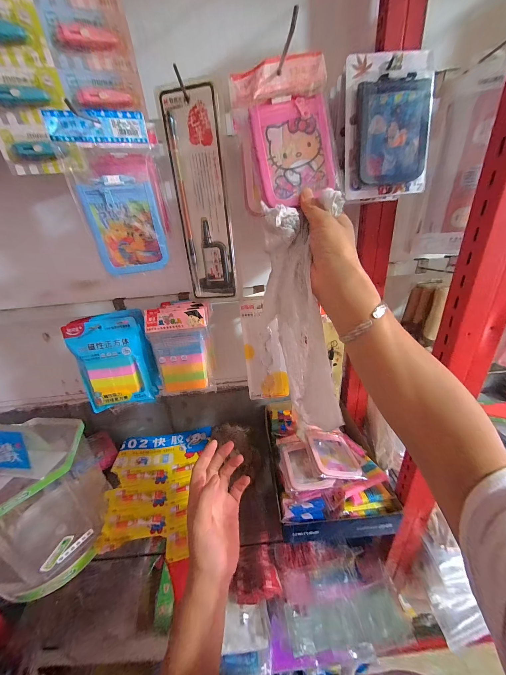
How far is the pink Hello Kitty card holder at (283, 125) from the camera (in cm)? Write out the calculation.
Opposite edges: (273, 57), (296, 206)
Real size ≈ 17.5 cm
Size in pixels = sqrt((296 - 273)^2 + (206 - 57)^2) = 151 px
Focal length ≈ 240 px
Distance from the camera = focal length * real size / size in pixels = 240 * 17.5 / 151 = 27.8 cm
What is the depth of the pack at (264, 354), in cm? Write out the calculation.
Opposite edges: (257, 296), (270, 398)
Real size ≈ 21.5 cm
Size in pixels = sqrt((270 - 257)^2 + (398 - 296)^2) = 103 px
Distance from the camera = focal length * real size / size in pixels = 240 * 21.5 / 103 = 50.1 cm
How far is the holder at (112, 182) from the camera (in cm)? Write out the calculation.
Opposite edges: (91, 109), (136, 273)
Real size ≈ 21.9 cm
Size in pixels = sqrt((136 - 91)^2 + (273 - 109)^2) = 170 px
Distance from the camera = focal length * real size / size in pixels = 240 * 21.9 / 170 = 30.9 cm
